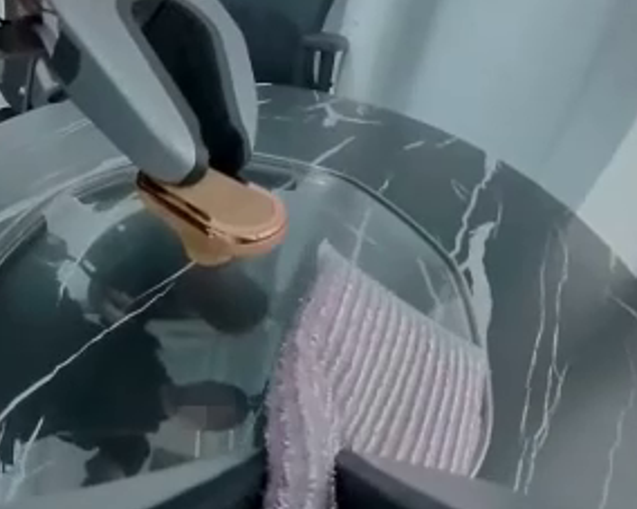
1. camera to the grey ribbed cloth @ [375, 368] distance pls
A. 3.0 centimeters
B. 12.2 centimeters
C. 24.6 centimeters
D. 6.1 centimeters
B
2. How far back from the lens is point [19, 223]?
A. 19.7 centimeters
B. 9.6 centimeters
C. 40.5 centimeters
A
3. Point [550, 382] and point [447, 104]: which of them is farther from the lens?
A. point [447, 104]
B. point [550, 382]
A
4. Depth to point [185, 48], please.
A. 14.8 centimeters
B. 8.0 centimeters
A
